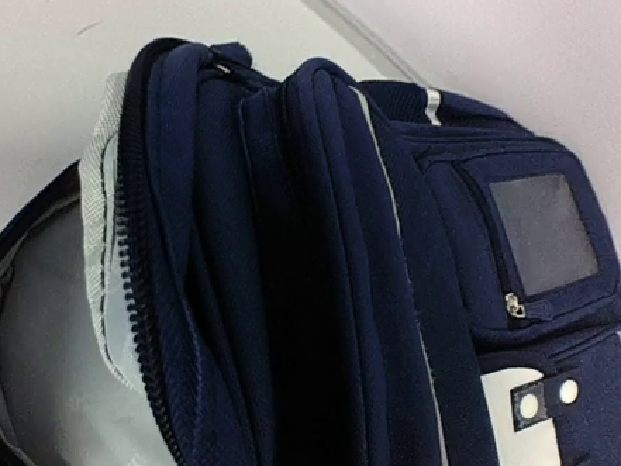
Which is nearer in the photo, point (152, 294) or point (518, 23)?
point (152, 294)

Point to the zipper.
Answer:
[138,332]

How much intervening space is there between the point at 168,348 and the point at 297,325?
0.152 feet

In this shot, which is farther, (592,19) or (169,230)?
(592,19)

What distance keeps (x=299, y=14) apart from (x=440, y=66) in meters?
0.139

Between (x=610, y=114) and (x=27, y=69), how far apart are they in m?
0.456

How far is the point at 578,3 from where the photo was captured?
0.298 metres

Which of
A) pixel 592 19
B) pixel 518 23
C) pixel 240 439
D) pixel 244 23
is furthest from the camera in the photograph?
pixel 244 23

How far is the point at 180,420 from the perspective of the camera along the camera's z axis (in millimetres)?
83

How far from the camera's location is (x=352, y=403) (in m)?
0.117

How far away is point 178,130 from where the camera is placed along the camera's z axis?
0.117m

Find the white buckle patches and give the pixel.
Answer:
(544, 452)

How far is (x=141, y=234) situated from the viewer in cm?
9.8

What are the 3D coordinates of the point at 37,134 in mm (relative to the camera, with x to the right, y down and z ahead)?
(-192, -73, 303)

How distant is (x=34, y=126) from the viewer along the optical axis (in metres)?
0.305

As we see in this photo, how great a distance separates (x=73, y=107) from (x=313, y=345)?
28.8cm

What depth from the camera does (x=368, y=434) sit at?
4.48 inches

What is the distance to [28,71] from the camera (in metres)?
0.322

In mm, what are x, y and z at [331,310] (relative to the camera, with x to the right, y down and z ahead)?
(6, 21, 130)
